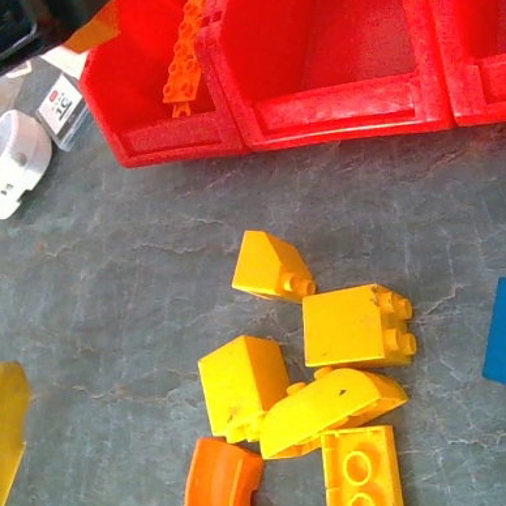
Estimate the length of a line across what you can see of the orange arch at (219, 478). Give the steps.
Real span ≈ 3.6 cm
Endpoints: (190, 472), (257, 488)
Span in the image = √((257 - 190)² + (488 - 472)²) = 69 px
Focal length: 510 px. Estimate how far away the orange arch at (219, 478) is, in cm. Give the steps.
Depth = focal length × real span / span in the image = 510 × 3.6 / 69 = 26.6 cm
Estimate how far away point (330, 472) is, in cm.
22.6
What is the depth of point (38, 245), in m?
0.454
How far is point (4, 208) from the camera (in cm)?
46.9
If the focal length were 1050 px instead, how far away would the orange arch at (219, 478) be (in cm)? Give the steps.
Depth = focal length × real span / span in the image = 1050 × 3.6 / 69 = 54.8 cm
